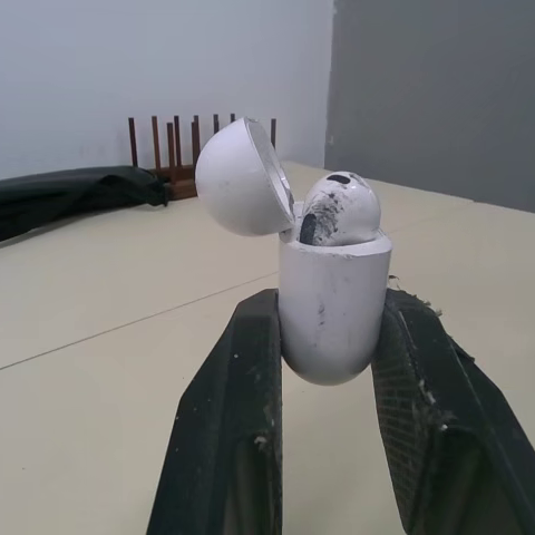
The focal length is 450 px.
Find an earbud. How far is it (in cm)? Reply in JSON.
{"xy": [342, 211], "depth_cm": 7.6}
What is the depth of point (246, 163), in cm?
7.3
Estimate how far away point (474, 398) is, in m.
0.06
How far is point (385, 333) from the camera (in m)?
0.08
